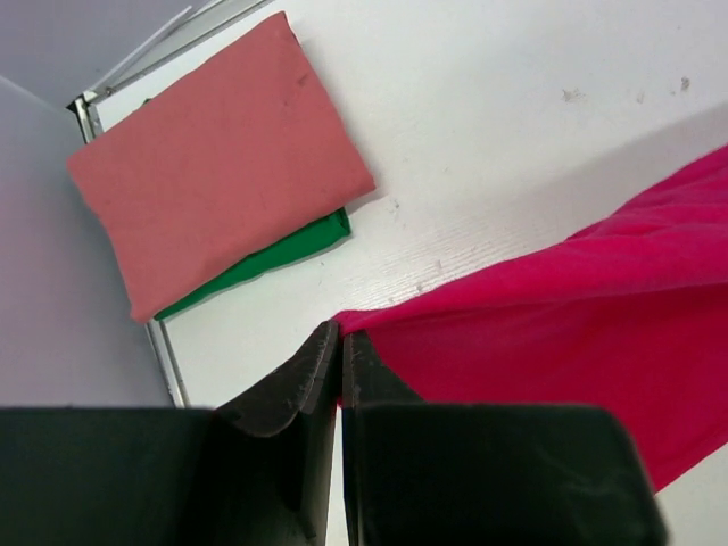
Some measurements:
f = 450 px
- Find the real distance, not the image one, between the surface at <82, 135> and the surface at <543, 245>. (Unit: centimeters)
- 58.2 centimetres
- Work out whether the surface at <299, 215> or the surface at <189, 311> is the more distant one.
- the surface at <189, 311>
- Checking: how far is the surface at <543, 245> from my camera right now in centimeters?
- 40.9 centimetres
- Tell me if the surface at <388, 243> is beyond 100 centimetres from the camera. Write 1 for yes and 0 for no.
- 0
